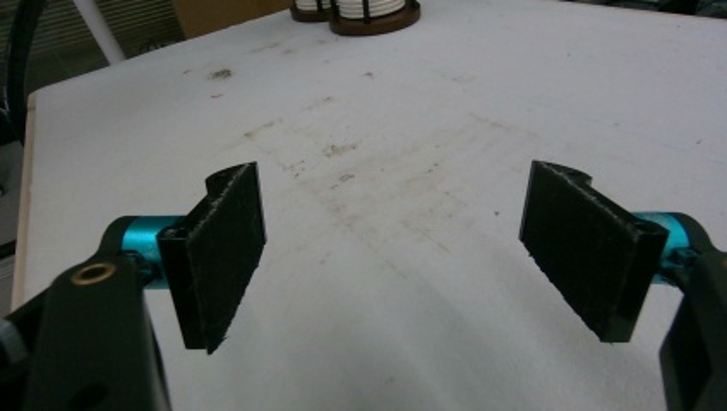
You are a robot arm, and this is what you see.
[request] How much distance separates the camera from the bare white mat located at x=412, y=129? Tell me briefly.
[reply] About 24 centimeters from the camera.
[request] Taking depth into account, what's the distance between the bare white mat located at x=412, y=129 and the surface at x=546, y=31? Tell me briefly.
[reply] Roughly 20 centimeters.
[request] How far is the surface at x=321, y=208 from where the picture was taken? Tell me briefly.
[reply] Around 20 centimeters.
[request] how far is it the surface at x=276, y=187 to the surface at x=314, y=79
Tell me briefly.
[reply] It comes to 15 centimeters.
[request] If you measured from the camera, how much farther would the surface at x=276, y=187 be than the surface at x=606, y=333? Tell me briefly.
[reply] Around 14 centimeters, I think.
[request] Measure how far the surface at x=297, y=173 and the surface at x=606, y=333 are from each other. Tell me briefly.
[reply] Approximately 18 centimeters.
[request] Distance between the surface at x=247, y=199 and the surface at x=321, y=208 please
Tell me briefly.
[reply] Just about 10 centimeters.
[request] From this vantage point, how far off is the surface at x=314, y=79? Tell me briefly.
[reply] 33 centimeters or so.
